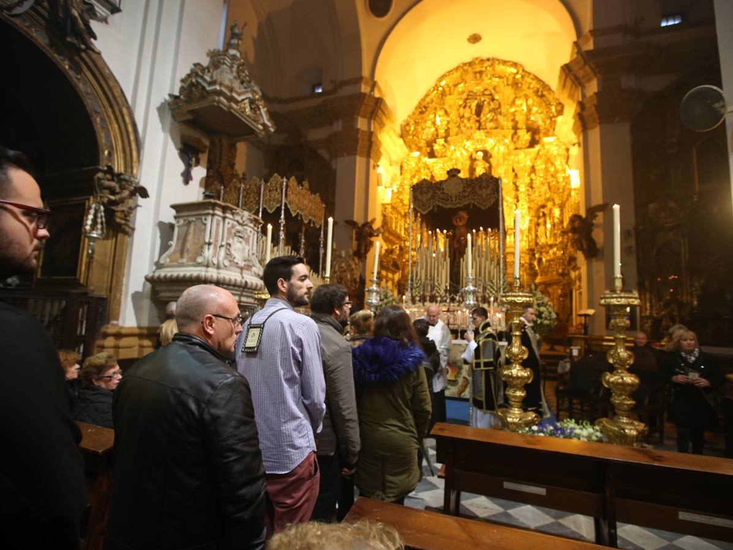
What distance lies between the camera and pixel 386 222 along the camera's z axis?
41.2 feet

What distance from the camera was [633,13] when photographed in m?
9.55

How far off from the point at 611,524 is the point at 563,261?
10.1 meters

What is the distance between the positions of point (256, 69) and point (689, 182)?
11.5 meters

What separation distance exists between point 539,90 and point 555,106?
2.82ft

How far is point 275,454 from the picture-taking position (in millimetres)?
1897

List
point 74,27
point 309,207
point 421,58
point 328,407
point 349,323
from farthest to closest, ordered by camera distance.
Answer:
1. point 421,58
2. point 309,207
3. point 74,27
4. point 349,323
5. point 328,407

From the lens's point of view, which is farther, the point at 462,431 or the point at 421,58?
the point at 421,58

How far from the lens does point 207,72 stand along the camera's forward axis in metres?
5.26

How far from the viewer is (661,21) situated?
969 centimetres

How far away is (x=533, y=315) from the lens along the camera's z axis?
17.5ft

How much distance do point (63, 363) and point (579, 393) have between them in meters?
6.14

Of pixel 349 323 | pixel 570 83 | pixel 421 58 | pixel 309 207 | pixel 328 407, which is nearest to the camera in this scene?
pixel 328 407

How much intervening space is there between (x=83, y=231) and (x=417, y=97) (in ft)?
41.6

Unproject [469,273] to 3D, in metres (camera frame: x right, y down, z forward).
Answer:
(1.36, -0.02, 5.20)

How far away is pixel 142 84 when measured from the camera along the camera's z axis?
5223mm

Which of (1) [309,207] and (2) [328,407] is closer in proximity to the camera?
(2) [328,407]

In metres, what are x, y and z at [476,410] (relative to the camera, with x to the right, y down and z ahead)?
(1.33, 1.62, 4.74)

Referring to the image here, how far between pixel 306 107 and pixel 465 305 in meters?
9.06

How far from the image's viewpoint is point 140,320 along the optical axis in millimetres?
4945

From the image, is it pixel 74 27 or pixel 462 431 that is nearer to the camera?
pixel 462 431

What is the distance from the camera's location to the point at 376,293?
5515mm

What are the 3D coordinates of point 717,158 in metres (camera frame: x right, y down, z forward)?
(7.25, -2.40, 8.13)
